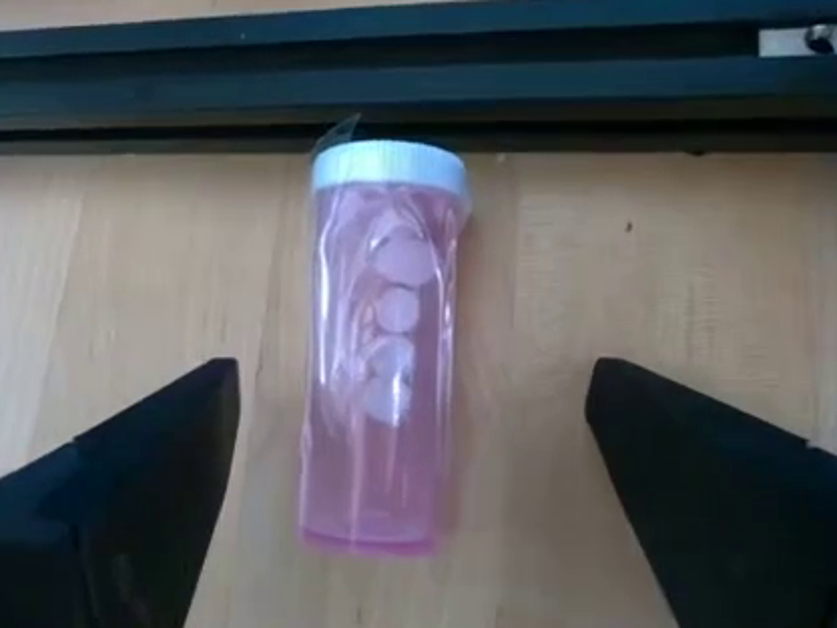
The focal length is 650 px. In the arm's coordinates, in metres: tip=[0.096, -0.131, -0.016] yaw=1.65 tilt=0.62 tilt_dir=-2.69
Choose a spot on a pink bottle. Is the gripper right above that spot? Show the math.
Pink bottle: pixel (392, 193)
Where the gripper would land: (430, 380)
Offset right in the image ≈ -0.004 m
Offset up in the image ≈ 0.029 m
Image right, in the arm's axes = (cos(yaw), sin(yaw)) = (cos(1.65), sin(1.65)) = (-0.079, 0.997)
Image up, in the arm's axes = (-sin(yaw), cos(yaw)) = (-0.997, -0.079)
Move = offset right · image right + offset up · image up = -0.004 · (-0.079, 0.997) + 0.029 · (-0.997, -0.079) = (-0.029, -0.006) m
Target = tip + move = (0.096, -0.131) + (-0.029, -0.006) = (0.067, -0.137) m
Length of the move = √((-0.029)² + (-0.006)²) = 0.030 m
Lined up (within 0.02 m)? 0.030 ≥ 0.02, so no
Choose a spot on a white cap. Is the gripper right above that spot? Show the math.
White cap: pixel (370, 161)
Where the gripper would land: (430, 380)
Offset right in the image ≈ -0.007 m
Offset up in the image ≈ 0.035 m
Image right, in the arm's axes = (cos(yaw), sin(yaw)) = (cos(1.65), sin(1.65)) = (-0.079, 0.997)
Image up, in the arm's axes = (-sin(yaw), cos(yaw)) = (-0.997, -0.079)
Move = offset right · image right + offset up · image up = -0.007 · (-0.079, 0.997) + 0.035 · (-0.997, -0.079) = (-0.034, -0.010) m
Target = tip + move = (0.096, -0.131) + (-0.034, -0.010) = (0.062, -0.141) m
Length of the move = √((-0.034)² + (-0.010)²) = 0.035 m
Lined up (within 0.02 m)? 0.035 ≥ 0.02, so no
